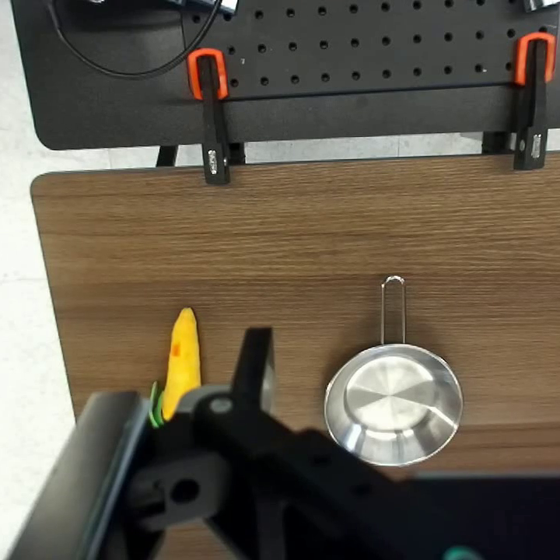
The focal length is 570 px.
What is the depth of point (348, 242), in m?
0.526
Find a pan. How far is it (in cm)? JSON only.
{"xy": [393, 401], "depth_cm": 58.1}
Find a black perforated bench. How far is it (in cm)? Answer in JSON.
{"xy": [362, 47], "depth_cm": 45.5}
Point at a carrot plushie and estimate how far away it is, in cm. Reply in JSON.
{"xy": [183, 362], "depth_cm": 52.0}
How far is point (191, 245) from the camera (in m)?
0.528
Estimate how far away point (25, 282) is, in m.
1.306
